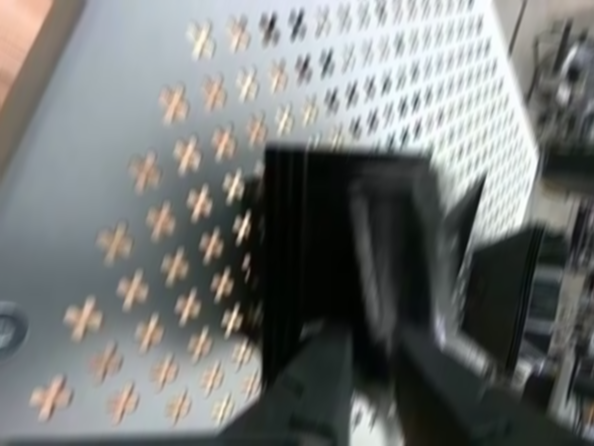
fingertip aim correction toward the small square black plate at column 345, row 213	1cm to the left; 3cm up.
